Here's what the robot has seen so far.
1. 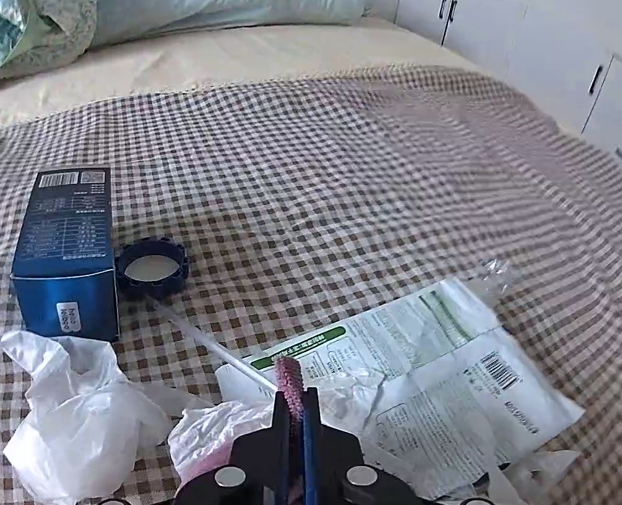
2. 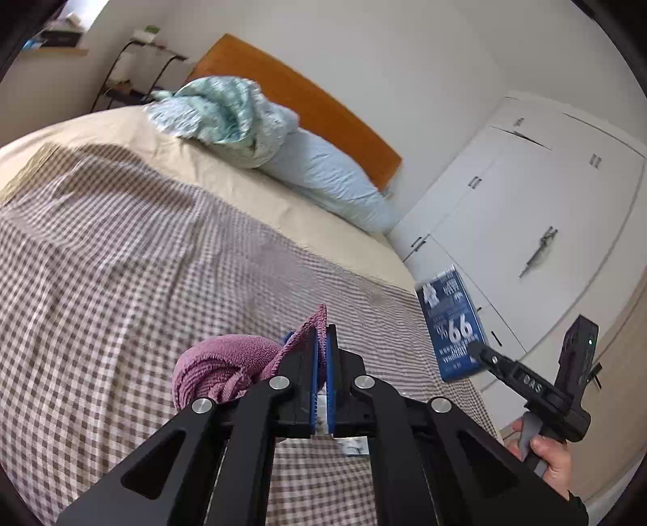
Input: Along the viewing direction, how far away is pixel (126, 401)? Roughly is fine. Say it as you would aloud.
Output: fifteen centimetres
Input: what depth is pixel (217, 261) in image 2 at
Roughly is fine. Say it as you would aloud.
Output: forty-one centimetres
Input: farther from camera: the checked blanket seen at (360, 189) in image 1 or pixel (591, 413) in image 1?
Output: the checked blanket seen at (360, 189) in image 1
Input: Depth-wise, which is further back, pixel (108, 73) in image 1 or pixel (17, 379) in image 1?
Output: pixel (108, 73) in image 1
